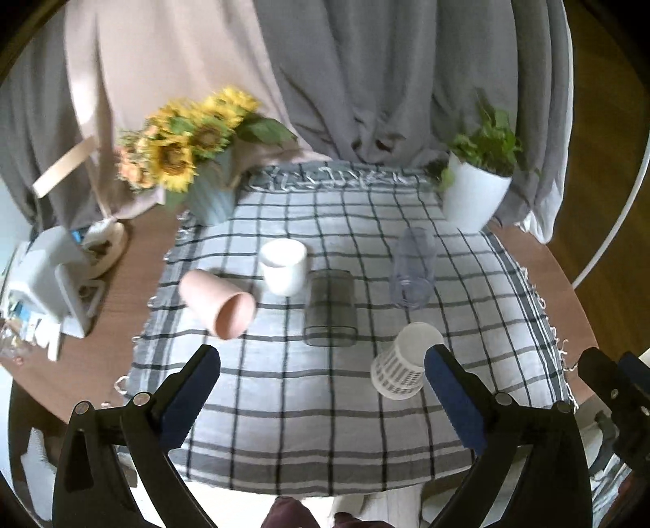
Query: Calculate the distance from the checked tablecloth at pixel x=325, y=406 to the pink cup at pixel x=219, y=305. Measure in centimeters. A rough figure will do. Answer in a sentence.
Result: From the checked tablecloth at pixel x=325, y=406 to the pink cup at pixel x=219, y=305 it is 18 centimetres.
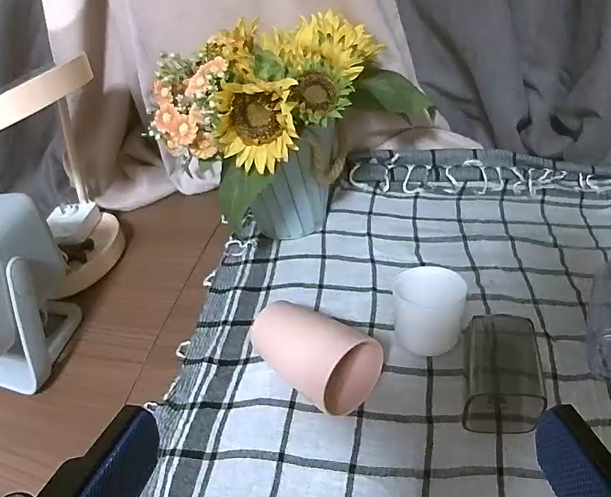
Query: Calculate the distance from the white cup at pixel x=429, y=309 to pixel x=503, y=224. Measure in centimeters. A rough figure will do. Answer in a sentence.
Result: From the white cup at pixel x=429, y=309 to pixel x=503, y=224 it is 26 centimetres.
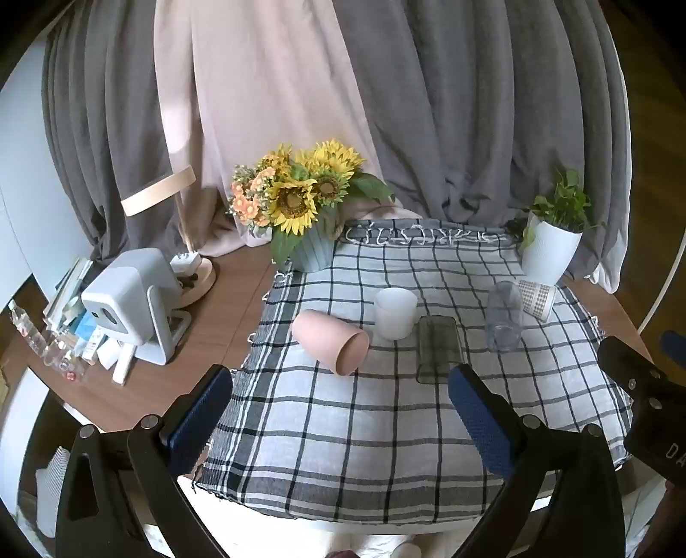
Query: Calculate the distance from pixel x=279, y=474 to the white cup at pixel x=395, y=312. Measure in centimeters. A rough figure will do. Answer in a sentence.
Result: From pixel x=279, y=474 to the white cup at pixel x=395, y=312 it is 28 centimetres.
